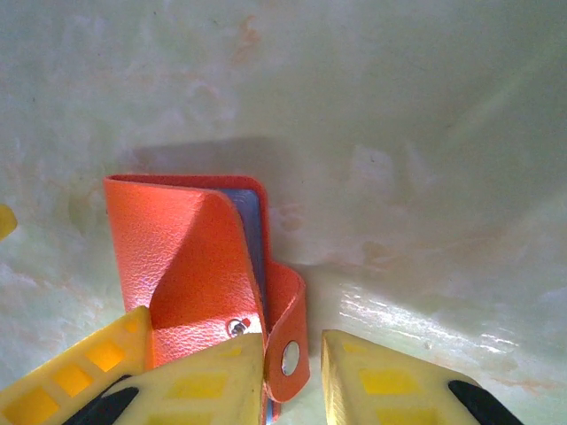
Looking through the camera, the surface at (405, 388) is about 68 millimeters away.
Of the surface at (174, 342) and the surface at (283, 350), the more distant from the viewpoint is the surface at (174, 342).
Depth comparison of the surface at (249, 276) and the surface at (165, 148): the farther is the surface at (165, 148).
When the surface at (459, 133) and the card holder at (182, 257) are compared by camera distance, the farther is the card holder at (182, 257).
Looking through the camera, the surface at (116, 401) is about 60 millimeters away.
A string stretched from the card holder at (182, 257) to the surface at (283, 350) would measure 45 millimeters.
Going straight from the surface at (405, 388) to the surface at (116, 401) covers 54 millimeters.
